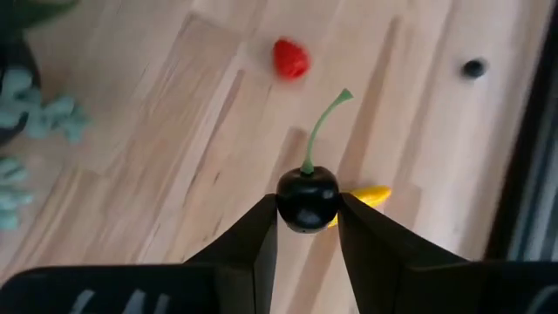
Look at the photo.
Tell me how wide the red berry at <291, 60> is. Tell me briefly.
About 0.022 m, judging by the image.
